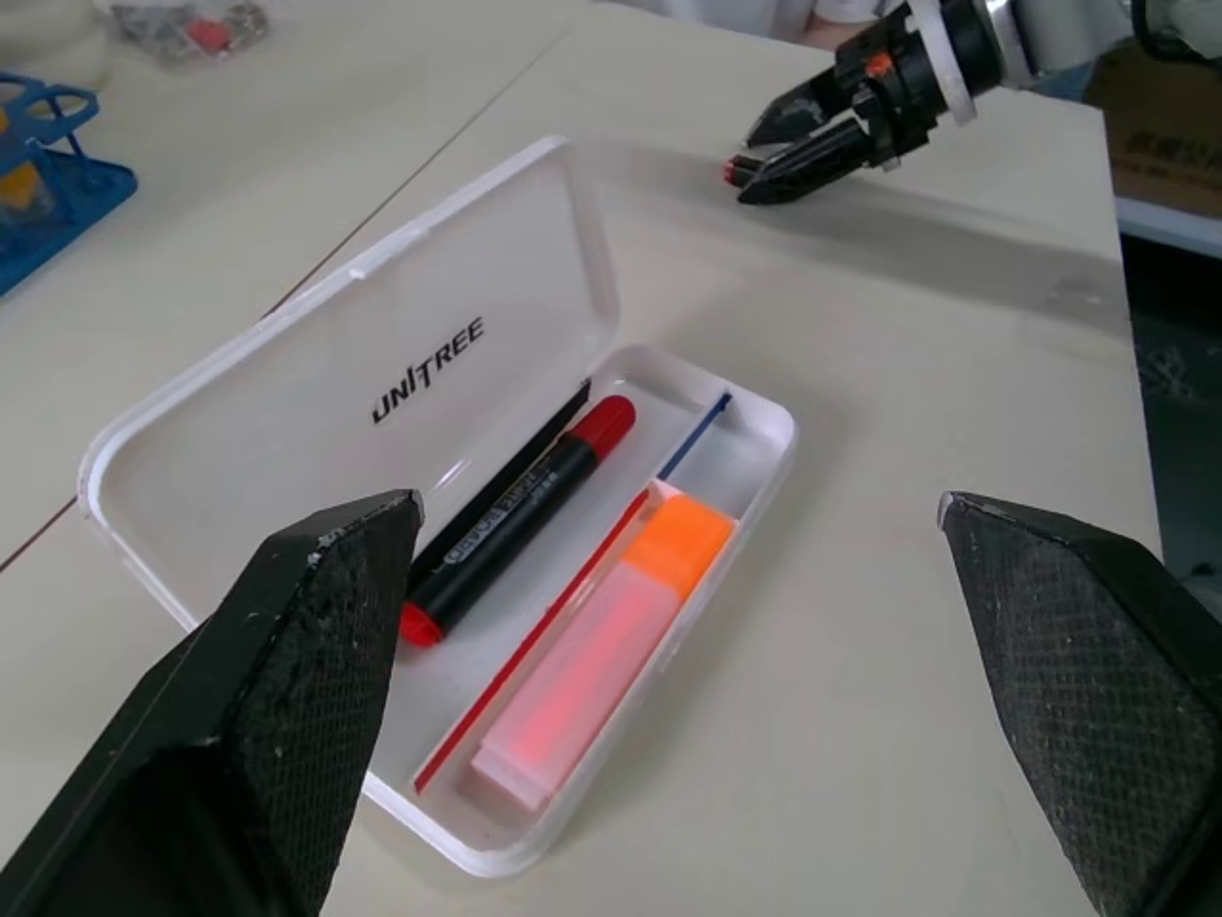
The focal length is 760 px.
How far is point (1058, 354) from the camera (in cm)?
36.2
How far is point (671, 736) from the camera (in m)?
0.234
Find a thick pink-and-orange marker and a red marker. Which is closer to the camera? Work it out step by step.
Thick pink-and-orange marker: at (606, 663), depth ≈ 23.5 cm
Red marker: at (522, 509), depth ≈ 26.2 cm
Depths: 23.5 < 26.2
Closer to the camera: thick pink-and-orange marker
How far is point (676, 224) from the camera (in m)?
0.408
